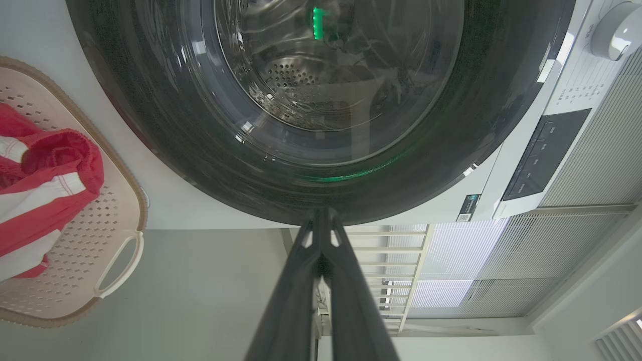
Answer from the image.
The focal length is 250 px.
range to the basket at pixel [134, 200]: 40.1cm.
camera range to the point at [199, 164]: 33.2cm.
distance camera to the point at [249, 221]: 46.1cm.
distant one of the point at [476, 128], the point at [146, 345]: The point at [146, 345].
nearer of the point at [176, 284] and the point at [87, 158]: The point at [87, 158].
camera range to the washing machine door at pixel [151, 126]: 29.8cm.
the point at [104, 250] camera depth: 36.0cm.
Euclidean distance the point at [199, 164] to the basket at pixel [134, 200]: 17.4cm.
